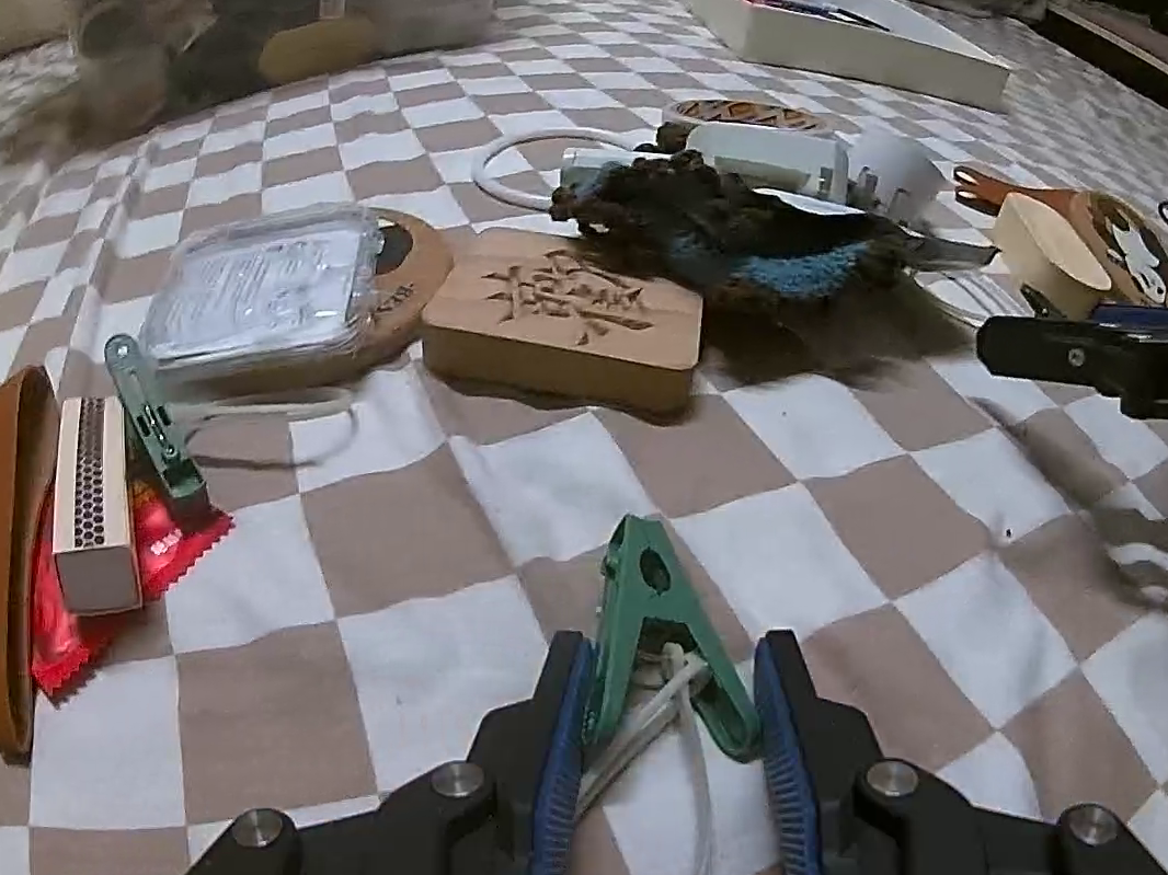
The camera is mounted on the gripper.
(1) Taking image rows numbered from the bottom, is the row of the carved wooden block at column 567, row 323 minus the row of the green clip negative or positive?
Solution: positive
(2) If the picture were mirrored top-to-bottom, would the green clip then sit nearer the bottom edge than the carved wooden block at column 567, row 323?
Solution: no
